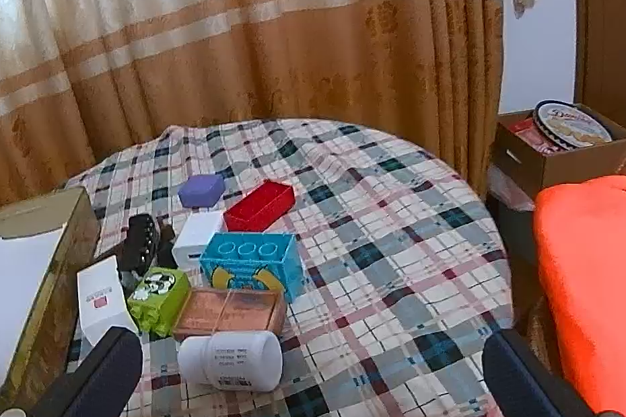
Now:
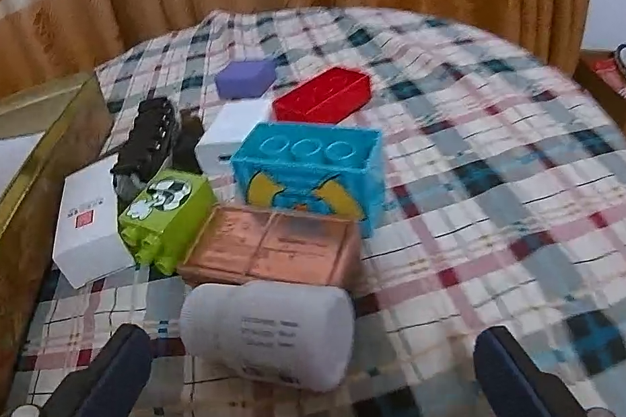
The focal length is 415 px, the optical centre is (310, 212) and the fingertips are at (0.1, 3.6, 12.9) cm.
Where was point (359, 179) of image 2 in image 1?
[280, 267]
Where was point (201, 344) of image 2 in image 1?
[192, 370]
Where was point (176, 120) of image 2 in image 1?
[156, 229]
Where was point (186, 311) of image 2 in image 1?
[180, 354]
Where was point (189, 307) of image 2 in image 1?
[182, 351]
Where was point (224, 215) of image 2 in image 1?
[197, 295]
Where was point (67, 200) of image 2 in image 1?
[83, 289]
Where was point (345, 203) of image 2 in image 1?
[273, 282]
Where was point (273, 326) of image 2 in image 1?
[233, 353]
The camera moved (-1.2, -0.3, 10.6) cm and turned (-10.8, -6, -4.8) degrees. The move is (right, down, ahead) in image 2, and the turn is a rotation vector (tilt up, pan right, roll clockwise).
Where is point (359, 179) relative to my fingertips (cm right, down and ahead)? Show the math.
Match in image 1: (280, 267)
Lens distortion: small
With the camera's turn undone = (280, 267) rotated by (10.8, 6, 4.8) degrees = (322, 188)
Disparity in x = 322 - 359 = -37 px
Pixels from centre = 322 - 310 = 12 px
Depth = (focal length * move right - pixels from centre * move ahead) / disparity = (415 * (-1.2) - 12 * 10.6) / (-37) = (-498 - 127.2) / (-37) = -625.2 / (-37) = 16.9 cm
Right of the camera = (x - centre x) * depth / focal length = (359 - 310) * 16.9 / 415 = 2.0 cm
Down from the camera = (y - centre y) * depth / focal length = (179 - 212) * 16.9 / 415 = -1.3 cm
From the fingertips = (right, down, depth) - fingertips = (2.0, -1.3, 16.9) - (0.1, 3.6, 12.9) = (1.9, -4.9, 4.0) cm
Between the fingers? no
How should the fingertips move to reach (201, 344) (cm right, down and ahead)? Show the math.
Match in image 1: (192, 370)
Lens distortion: too large to triangulate
Depth by eye ~ 13.7 cm
Right of the camera ~ -3.8 cm
Down from the camera ~ 4.6 cm
From the fingertips = (right, down, depth) - fingertips = (-3.8, 4.6, 13.7) - (0.1, 3.6, 12.9) = (-3.9, 1.0, 0.8) cm
Between the fingers? maybe
